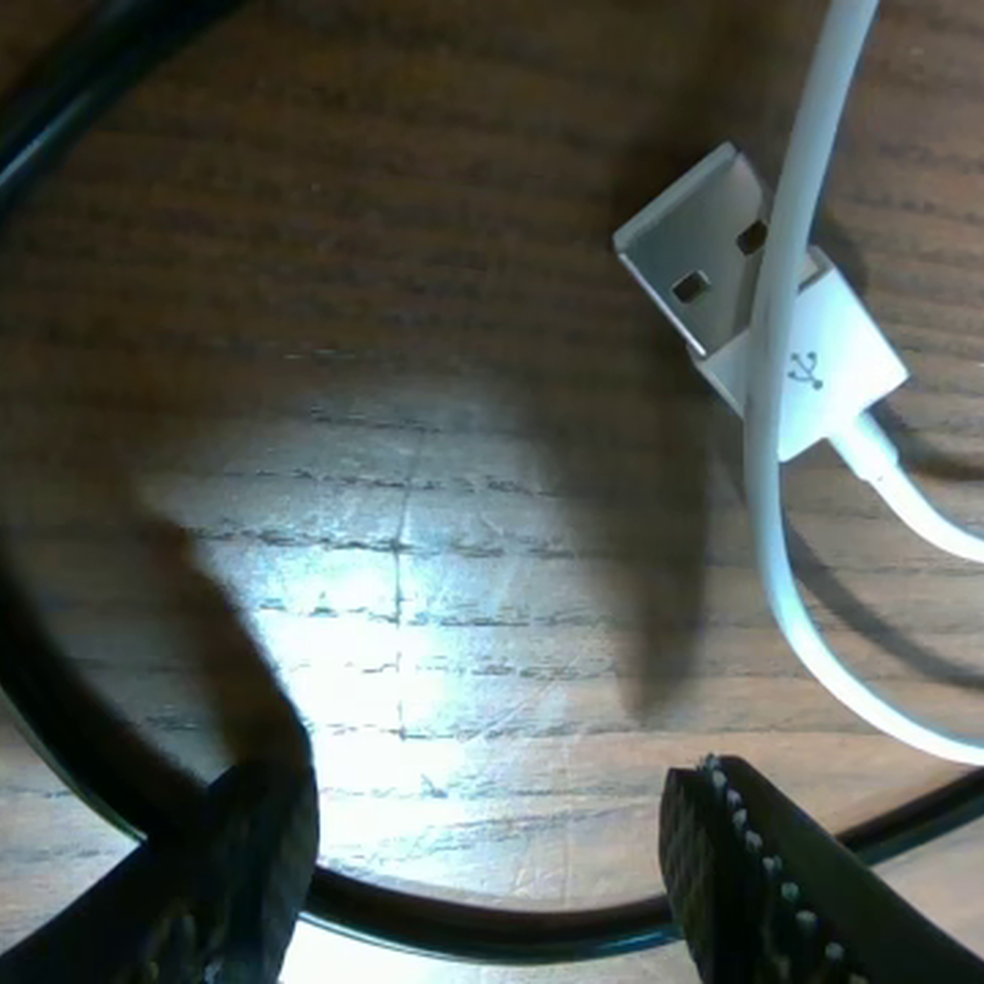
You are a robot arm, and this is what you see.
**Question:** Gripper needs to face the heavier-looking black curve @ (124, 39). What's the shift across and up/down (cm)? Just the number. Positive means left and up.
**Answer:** (2.3, 7.4)

